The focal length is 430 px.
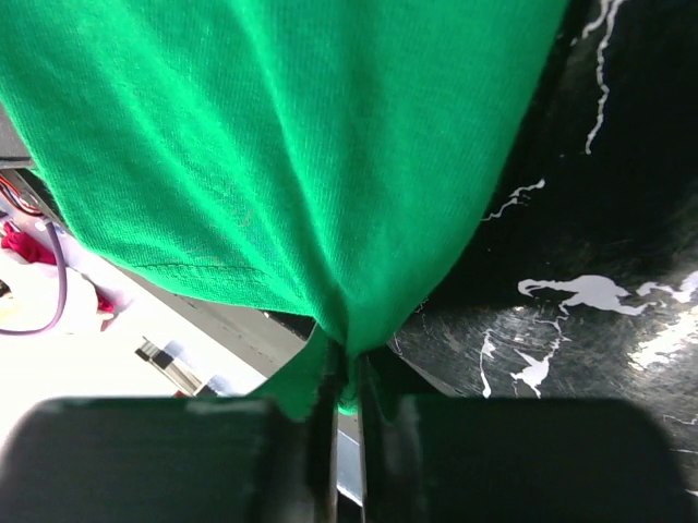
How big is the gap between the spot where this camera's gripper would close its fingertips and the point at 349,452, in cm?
24.7

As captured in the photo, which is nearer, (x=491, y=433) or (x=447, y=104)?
(x=491, y=433)

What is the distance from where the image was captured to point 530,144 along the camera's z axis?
0.218 ft

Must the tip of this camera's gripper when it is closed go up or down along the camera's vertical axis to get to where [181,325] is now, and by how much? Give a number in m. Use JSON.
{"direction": "down", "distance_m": 0.037}

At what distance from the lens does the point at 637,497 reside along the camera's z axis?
0.030 metres

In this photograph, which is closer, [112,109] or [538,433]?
[538,433]

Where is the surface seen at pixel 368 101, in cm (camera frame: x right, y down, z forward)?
(0.2, -2.6, 6.9)

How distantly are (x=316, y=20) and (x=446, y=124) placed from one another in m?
0.024

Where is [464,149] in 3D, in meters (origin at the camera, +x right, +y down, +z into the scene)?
(0.017, -0.018, 0.067)

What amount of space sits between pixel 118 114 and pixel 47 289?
2.265 ft

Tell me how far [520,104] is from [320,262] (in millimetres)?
56

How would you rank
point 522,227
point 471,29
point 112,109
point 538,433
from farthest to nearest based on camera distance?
point 112,109, point 522,227, point 471,29, point 538,433

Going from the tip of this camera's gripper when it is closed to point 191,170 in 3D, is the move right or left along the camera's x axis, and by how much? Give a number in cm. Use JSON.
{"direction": "left", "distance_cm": 4.0}

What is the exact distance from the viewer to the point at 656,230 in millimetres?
64

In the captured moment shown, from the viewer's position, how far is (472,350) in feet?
0.401

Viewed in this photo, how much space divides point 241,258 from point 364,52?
0.256 ft

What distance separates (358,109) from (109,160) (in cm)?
7.8

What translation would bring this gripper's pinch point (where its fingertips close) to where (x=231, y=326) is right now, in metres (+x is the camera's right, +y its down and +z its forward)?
(-0.075, 0.019, 0.120)

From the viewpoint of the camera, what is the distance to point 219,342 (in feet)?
1.069

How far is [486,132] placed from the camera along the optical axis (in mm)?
64

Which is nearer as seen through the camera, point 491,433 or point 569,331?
point 491,433

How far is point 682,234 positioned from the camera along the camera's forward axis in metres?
0.063

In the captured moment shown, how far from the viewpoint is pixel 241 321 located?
24.8cm

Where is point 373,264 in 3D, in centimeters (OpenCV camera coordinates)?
(0.4, 0.0, 9.3)

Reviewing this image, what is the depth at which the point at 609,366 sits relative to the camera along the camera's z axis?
9.3cm

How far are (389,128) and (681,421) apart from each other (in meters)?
0.055

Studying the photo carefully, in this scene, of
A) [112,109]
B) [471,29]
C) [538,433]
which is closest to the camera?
[538,433]
